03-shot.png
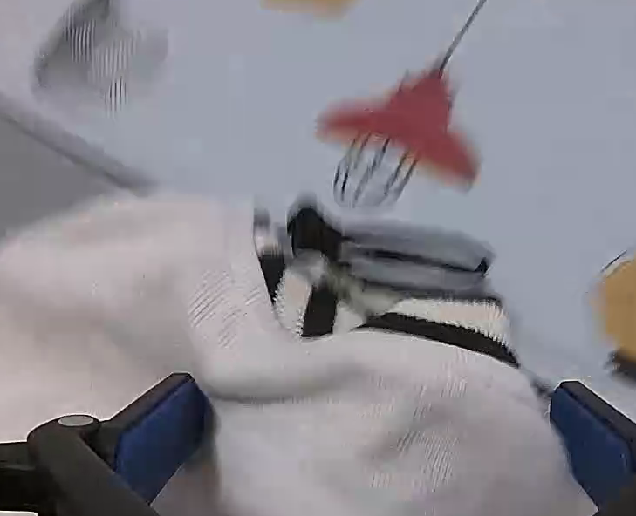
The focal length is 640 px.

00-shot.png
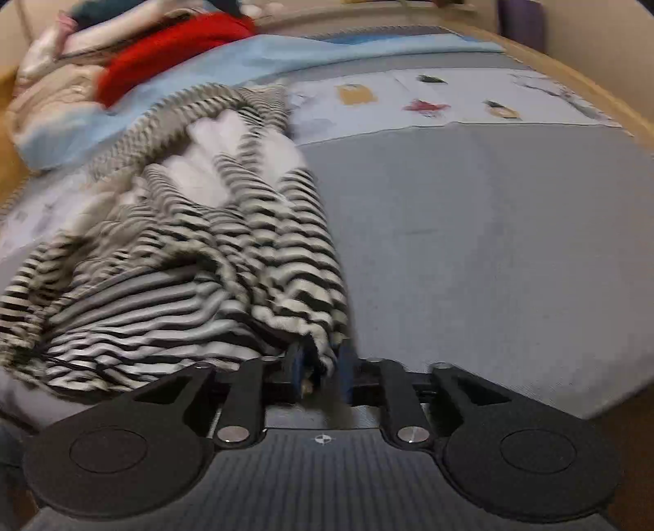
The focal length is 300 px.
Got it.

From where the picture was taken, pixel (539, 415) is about 5.4 centimeters away.
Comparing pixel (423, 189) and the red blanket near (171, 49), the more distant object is the red blanket near (171, 49).
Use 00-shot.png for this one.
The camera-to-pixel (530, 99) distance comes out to 41.6 centimeters.
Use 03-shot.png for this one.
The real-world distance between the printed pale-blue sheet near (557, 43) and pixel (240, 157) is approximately 15.9 centimeters.
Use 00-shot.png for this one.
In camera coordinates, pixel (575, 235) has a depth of 21.7 centimeters.
